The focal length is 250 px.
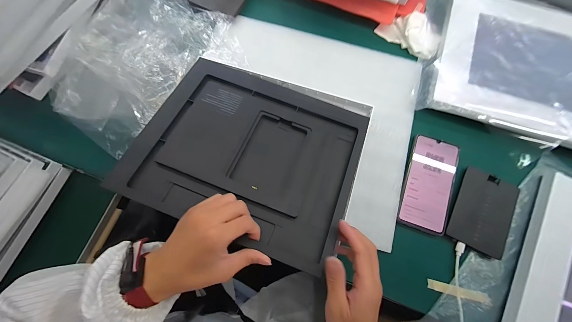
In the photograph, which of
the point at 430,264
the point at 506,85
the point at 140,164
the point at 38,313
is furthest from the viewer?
the point at 506,85

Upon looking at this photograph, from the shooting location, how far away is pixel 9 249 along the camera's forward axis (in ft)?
1.203

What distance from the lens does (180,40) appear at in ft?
1.367

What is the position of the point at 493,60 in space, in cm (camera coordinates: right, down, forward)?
(34.9, -17.0, 41.5)

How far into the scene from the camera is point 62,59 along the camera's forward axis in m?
0.412

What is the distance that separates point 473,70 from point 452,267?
1.034 feet

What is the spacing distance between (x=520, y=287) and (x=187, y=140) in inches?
19.77

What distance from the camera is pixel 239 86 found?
1.298 feet

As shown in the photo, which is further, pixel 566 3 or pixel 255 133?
pixel 566 3

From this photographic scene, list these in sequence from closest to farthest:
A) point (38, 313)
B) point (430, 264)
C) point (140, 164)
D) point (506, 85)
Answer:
point (38, 313) → point (140, 164) → point (430, 264) → point (506, 85)

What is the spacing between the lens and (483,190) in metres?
0.380

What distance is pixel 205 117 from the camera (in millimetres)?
363

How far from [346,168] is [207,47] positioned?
314 mm

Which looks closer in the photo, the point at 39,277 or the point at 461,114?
the point at 39,277

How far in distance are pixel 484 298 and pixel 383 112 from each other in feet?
0.999

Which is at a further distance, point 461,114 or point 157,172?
point 461,114

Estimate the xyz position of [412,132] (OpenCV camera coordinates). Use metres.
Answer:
(0.209, -0.048, 0.407)

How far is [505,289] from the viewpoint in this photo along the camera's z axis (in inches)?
13.71

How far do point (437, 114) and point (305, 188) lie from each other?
257 millimetres

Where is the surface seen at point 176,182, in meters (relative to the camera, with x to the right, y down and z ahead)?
(-0.146, 0.028, 0.328)

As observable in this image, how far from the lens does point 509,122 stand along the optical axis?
1.245 feet

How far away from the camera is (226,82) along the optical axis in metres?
0.397

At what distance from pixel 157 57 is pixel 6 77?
215mm
